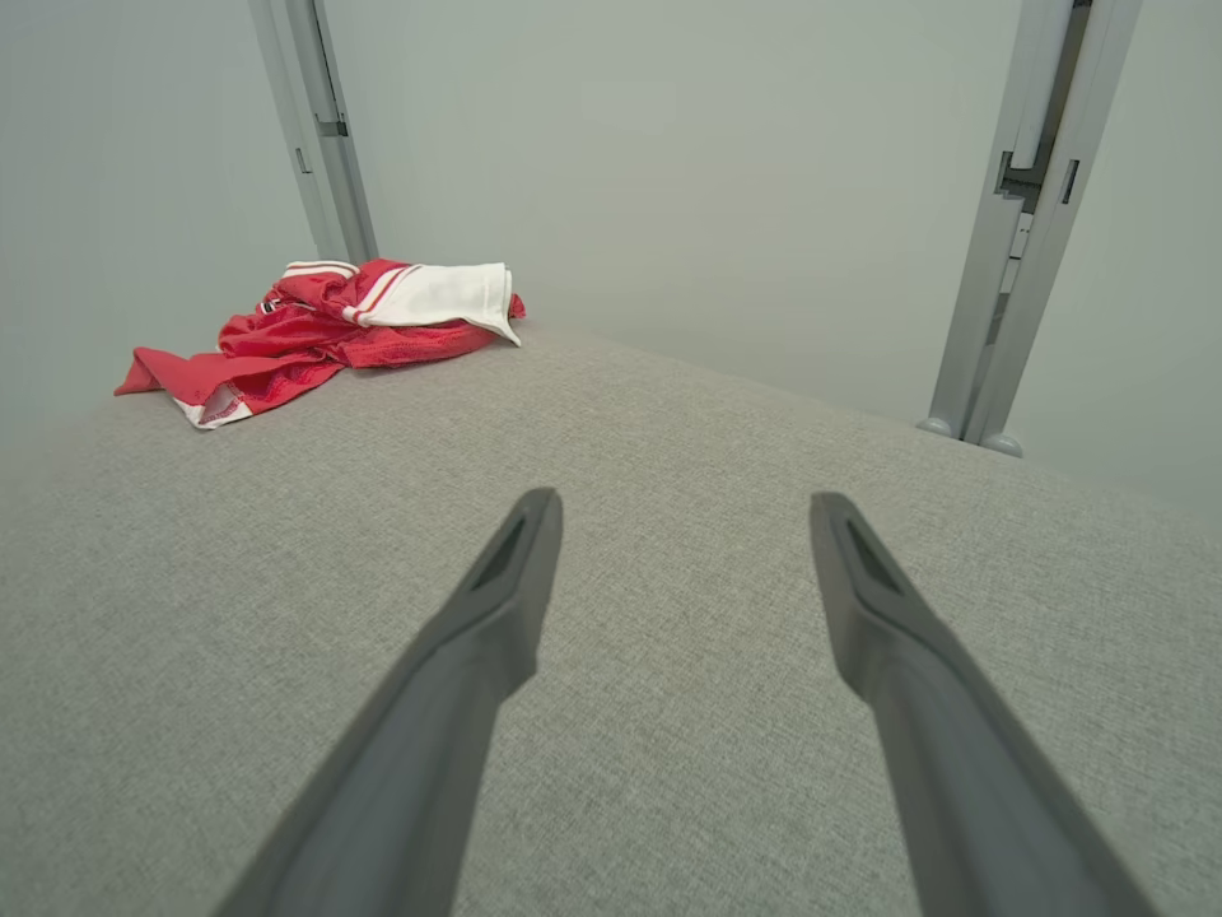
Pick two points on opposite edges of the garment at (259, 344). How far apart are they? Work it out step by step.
Actual size ~ 30.7 cm
Edges: (122, 382), (509, 275)
Size in pixels = sqrt((509 - 122)**2 + (382 - 275)**2) = 402 px
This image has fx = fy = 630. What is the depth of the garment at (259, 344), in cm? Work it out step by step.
Distance = focal length * actual size / size in pixels = 630 * 30.7 / 402 = 48.1 cm
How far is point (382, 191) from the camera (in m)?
1.04
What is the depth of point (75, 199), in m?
0.74
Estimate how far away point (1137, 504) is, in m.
0.33
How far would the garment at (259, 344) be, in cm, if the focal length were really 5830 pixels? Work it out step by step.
Distance = focal length * actual size / size in pixels = 5830 * 30.7 / 402 = 445.2 cm
